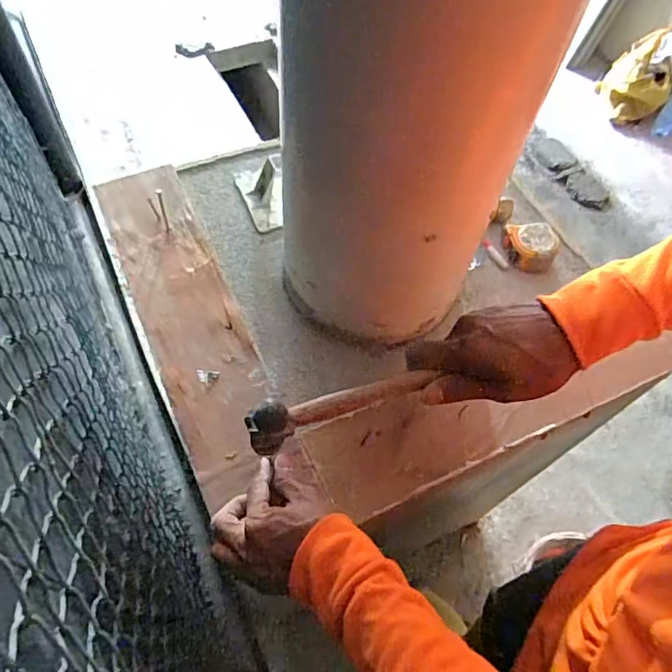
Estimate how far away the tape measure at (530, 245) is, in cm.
69.2
